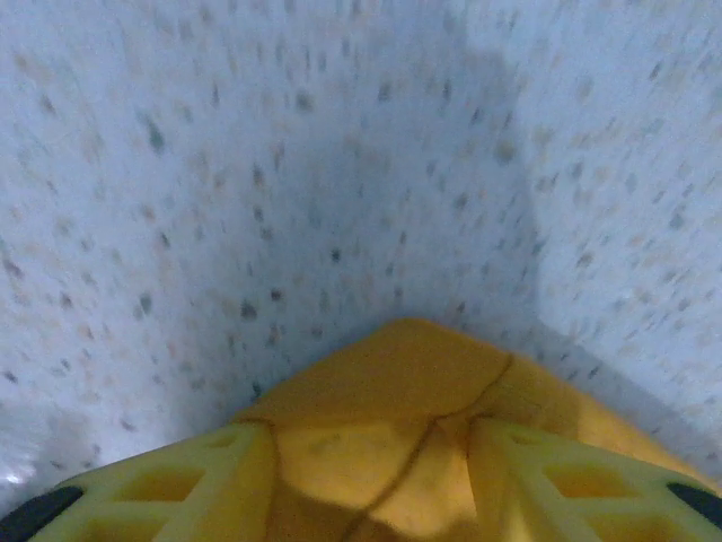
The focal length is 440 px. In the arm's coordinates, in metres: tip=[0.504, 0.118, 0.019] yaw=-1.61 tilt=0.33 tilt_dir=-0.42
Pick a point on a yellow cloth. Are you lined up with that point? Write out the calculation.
Yellow cloth: at (369, 426)
Where the gripper would land: (369, 439)
Offset right in the picture: about 0.000 m
Offset up in the picture: about 0.004 m
Picture right, in the arm's axes = (cos(yaw), sin(yaw)) = (cos(-1.61), sin(-1.61)) = (-0.039, -0.999)
Picture up, in the arm's axes = (-sin(yaw), cos(yaw)) = (0.999, -0.039)
Move = offset right * picture right + offset up * picture up = 0.000 * (-0.039, -0.999) + 0.004 * (0.999, -0.039) = (0.004, 0.000) m
Target = tip + move = (0.504, 0.118) + (0.004, 0.000) = (0.508, 0.118) m
Distance to move = sqrt(0.004^2 + 0.000^2) = 0.004 m
Lined up (within 0.02 m)? 0.004 < 0.02, so yes
